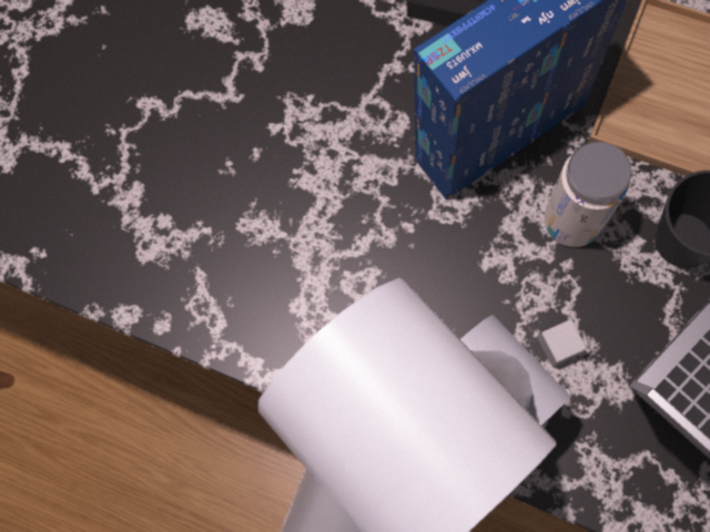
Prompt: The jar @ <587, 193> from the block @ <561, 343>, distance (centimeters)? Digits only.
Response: 16.6

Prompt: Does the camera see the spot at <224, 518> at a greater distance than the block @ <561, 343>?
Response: yes

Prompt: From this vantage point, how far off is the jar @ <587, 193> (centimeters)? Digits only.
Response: 79.9

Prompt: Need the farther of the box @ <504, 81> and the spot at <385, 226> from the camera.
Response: spot at <385, 226>

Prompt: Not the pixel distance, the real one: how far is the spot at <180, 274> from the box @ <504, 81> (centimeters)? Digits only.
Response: 41.9

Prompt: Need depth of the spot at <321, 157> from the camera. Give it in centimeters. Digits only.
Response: 98.9

